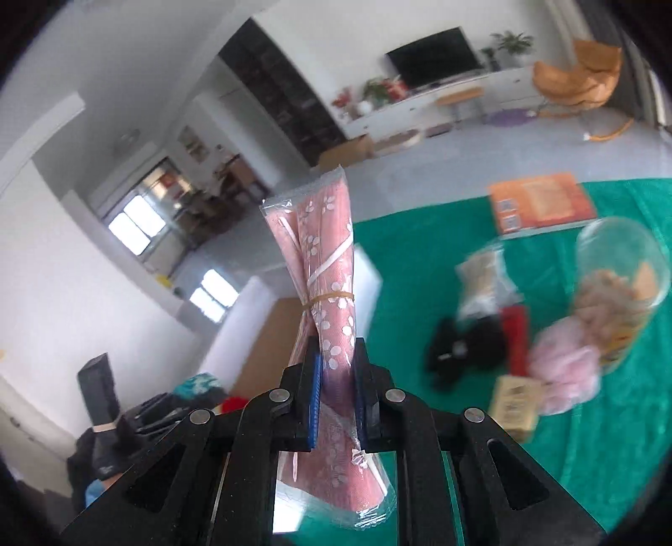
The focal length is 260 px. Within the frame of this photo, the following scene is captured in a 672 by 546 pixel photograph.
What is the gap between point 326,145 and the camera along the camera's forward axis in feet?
9.696

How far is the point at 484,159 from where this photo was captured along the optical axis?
1414mm

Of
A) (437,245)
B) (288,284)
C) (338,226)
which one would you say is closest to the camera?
(338,226)

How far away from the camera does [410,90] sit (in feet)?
6.690

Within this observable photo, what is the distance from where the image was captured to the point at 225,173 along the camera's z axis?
356.0cm

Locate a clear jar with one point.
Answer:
(621, 286)

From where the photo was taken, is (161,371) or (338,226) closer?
(338,226)

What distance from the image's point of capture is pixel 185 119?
3.196 m

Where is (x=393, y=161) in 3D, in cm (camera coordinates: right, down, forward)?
(54.6, -106.2, 216.5)

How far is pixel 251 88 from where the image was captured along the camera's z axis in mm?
2573

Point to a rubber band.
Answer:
[330,295]

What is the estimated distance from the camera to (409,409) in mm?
66

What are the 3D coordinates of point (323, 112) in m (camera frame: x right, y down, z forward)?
(-0.121, -1.926, 2.587)

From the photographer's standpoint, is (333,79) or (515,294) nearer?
(515,294)

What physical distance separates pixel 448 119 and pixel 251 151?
114.79 inches

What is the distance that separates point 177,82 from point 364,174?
322.0cm

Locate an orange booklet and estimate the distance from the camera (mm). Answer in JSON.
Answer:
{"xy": [542, 201], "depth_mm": 303}

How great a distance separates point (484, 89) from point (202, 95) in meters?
3.693

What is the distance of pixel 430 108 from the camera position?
1995 millimetres

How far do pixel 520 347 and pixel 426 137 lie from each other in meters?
2.473
